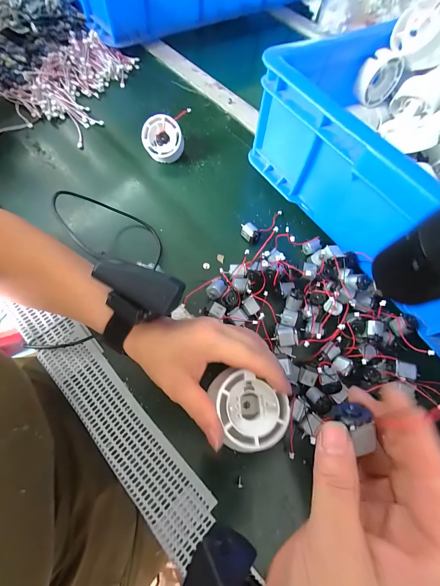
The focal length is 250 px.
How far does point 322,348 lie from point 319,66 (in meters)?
0.322

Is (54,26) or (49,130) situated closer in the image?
(49,130)

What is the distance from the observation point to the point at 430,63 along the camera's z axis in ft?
1.022

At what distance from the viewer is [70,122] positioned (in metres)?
0.401

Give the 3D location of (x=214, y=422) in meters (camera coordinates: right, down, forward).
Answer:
(-0.004, 0.091, 0.178)

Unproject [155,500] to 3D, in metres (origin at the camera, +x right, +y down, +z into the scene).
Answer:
(-0.058, 0.188, 0.229)

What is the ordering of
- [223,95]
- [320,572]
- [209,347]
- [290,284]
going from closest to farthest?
[320,572] → [209,347] → [290,284] → [223,95]

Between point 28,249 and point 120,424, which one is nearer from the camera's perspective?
point 28,249

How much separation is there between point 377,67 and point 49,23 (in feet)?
1.783

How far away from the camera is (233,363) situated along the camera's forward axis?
0.190m

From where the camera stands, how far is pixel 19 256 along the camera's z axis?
22.6cm

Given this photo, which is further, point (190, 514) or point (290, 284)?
point (290, 284)

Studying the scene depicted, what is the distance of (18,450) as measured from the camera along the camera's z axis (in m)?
0.163

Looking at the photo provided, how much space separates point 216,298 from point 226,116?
0.315m

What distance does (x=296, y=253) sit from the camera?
13.00 inches

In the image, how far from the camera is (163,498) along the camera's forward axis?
0.757ft

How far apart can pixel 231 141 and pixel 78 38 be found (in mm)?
358

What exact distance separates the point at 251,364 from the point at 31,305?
0.215 meters

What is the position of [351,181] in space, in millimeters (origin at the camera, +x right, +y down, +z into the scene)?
(133, -114, 258)

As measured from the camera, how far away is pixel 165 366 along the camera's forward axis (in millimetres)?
198

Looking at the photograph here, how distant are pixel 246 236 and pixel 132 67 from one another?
40.9cm

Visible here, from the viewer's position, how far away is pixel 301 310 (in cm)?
29.2

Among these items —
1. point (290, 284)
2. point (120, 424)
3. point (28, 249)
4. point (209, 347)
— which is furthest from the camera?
point (290, 284)
